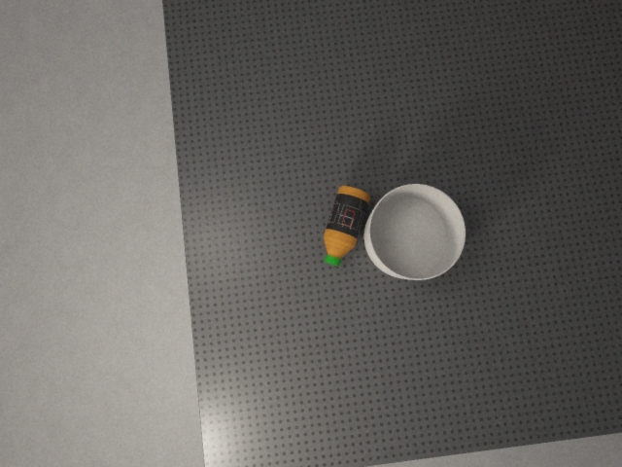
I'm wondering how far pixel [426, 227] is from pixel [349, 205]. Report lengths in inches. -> 6.6 in
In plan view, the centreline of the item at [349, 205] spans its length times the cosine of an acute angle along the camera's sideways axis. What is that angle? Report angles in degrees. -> 72°
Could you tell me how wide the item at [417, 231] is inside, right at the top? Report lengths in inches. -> 6.4 in
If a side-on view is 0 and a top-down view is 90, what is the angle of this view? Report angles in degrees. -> 83°
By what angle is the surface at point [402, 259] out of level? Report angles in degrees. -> 0°
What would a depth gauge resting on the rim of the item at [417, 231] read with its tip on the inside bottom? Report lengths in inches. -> 3.4 in
